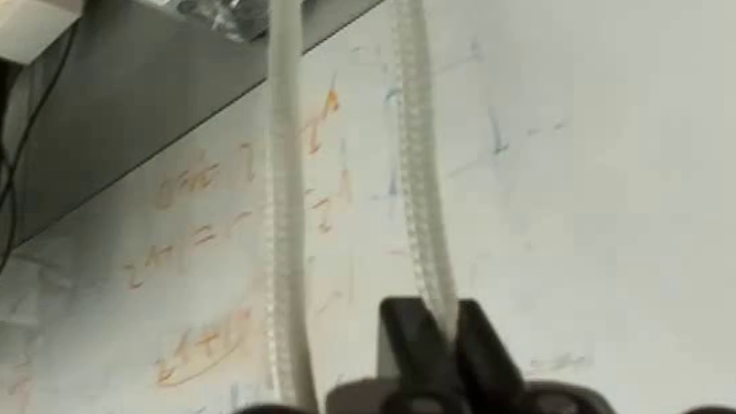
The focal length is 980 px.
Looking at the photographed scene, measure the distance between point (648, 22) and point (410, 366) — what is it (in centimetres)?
57.0

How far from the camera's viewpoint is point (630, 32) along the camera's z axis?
675 mm

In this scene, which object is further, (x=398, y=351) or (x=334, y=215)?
(x=334, y=215)

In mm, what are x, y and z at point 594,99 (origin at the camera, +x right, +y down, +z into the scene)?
(150, -72, 683)

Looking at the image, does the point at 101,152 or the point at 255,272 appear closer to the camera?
the point at 255,272

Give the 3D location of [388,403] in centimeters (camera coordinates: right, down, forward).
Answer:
(0.2, 2.6, 13.0)

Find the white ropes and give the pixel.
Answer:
[412, 78]

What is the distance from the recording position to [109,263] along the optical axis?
111.2 cm

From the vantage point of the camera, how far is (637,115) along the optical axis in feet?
2.152

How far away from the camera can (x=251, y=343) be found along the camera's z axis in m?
0.882

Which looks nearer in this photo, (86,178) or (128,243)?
(128,243)

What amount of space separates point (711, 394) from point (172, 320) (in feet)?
1.868

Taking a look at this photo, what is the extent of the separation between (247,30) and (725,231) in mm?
492

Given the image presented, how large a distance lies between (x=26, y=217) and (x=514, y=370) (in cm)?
127.1

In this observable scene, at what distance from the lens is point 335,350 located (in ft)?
2.625

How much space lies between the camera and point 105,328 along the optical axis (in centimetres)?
108.8

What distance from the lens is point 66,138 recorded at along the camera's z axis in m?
1.271

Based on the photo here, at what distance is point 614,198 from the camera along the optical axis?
0.650 meters
